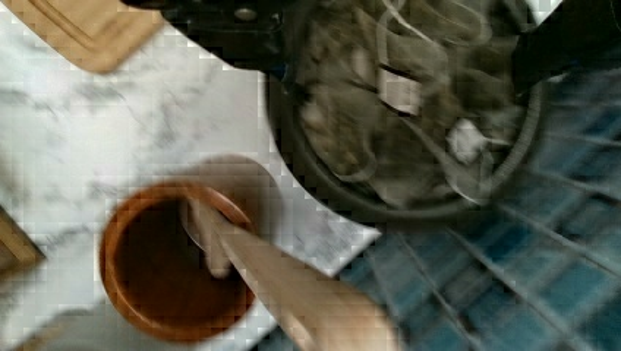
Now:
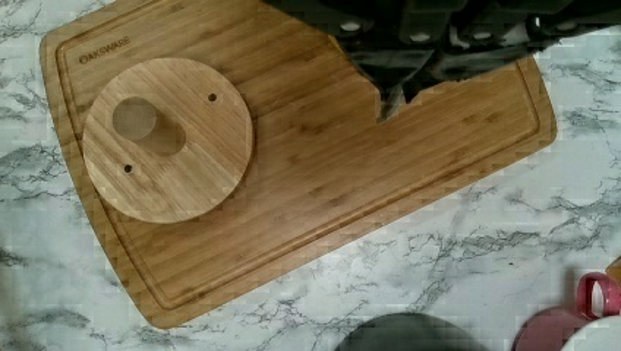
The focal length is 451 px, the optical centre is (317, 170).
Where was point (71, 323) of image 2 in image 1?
[12, 104]
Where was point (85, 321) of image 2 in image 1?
[25, 97]
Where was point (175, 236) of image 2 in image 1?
out of view
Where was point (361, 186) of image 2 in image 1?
out of view
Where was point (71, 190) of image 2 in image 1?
out of view
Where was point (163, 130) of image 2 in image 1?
out of view
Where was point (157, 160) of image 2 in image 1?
out of view
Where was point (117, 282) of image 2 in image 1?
[43, 49]
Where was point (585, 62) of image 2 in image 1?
out of view
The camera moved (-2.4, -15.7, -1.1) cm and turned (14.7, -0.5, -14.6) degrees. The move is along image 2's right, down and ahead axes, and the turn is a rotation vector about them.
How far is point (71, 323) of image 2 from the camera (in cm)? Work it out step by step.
In image 1: (12, 104)
Lens distortion: small
With the camera's turn undone = (12, 104) rotated by (-14.7, 0.5, 14.6) degrees = (36, 147)
Disparity in y = 147 - 323 = -176 px
Pixels from centre = 147 - 170 = -23 px
Depth = (focal length · move down - pixels from centre · move ahead) / disparity = (451 · (-15.7) - (-23) · (-1.1)) / (-176) = (-7080.7 - 25.3) / (-176) = -7106 / (-176) = 40.4 cm
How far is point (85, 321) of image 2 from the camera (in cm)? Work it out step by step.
In image 1: (25, 97)
Lens distortion: small
With the camera's turn undone = (25, 97) rotated by (-14.7, 0.5, 14.6) degrees = (51, 144)
Disparity in y = 144 - 321 = -177 px
Pixels from centre = 144 - 170 = -26 px
Depth = (focal length · move down - pixels from centre · move ahead) / disparity = (451 · (-15.7) - (-26) · (-1.1)) / (-177) = (-7080.7 - 28.6) / (-177) = -7109.3 / (-177) = 40.2 cm
